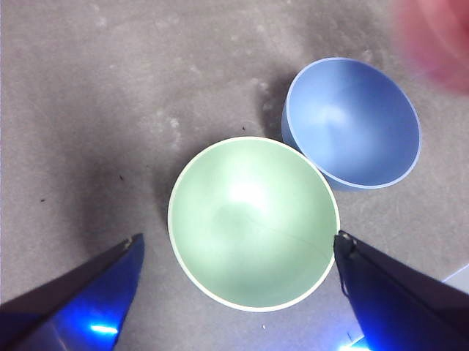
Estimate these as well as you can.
how far do I still have to push forward to be even with the blue bowl located at (354,122)
Spell it out. twenty-nine centimetres
how far do I still have to push forward to be even with the green bowl located at (253,224)
Spell it out. twenty centimetres
Is the pointing axis of your fingers within 5 centimetres of the green bowl located at (253,224)? (Y/N) N
Q: lateral offset of the blue bowl located at (354,122) from the end effector's fingertips. Spell it out. fourteen centimetres to the right
